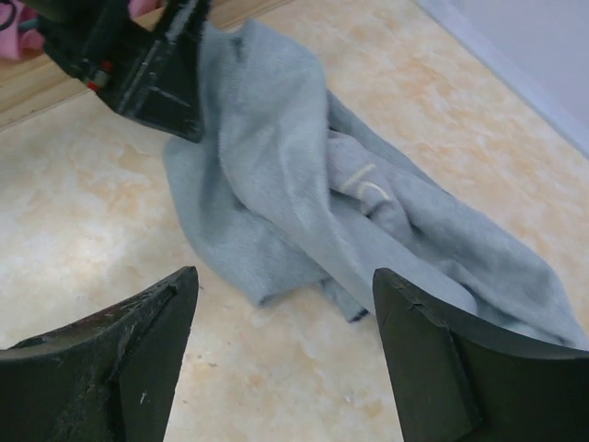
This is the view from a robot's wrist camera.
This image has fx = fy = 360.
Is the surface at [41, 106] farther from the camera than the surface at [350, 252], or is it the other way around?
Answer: The surface at [41, 106]
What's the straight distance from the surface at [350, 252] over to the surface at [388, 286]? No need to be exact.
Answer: Approx. 14 cm
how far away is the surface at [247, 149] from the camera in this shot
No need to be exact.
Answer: Approx. 28 cm
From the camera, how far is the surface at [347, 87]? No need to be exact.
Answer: Approx. 46 cm
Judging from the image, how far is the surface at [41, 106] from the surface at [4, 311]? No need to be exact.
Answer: Approx. 22 cm
